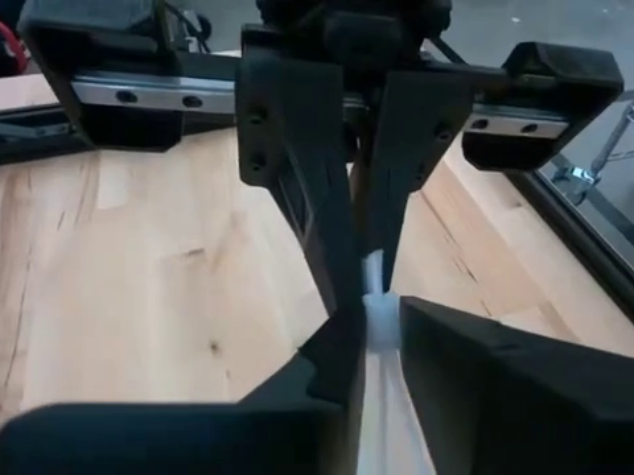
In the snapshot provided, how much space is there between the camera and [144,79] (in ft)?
0.462

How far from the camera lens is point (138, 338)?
32.6 centimetres

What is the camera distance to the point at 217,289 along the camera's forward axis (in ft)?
1.160

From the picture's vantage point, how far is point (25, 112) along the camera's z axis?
48.8 cm

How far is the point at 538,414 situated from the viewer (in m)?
0.047

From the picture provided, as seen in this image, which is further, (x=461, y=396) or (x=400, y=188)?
(x=400, y=188)

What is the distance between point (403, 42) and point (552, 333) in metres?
0.280

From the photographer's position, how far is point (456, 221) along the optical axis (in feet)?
1.322

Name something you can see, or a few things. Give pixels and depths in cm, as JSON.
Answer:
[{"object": "bag", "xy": [374, 285], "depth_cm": 11.7}]

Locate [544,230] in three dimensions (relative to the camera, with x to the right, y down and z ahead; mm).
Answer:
(217, -7, 396)

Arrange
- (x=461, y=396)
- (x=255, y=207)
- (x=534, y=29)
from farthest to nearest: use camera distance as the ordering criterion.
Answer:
1. (x=534, y=29)
2. (x=255, y=207)
3. (x=461, y=396)

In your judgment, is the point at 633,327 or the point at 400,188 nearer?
the point at 400,188

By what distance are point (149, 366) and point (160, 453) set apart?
11.96 inches

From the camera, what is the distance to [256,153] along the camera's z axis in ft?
0.486

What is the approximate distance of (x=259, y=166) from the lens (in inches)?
6.07

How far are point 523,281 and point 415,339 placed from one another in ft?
1.014

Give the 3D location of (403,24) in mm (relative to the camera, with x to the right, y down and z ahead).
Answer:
(27, -67, 134)

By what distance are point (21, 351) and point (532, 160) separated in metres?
0.357
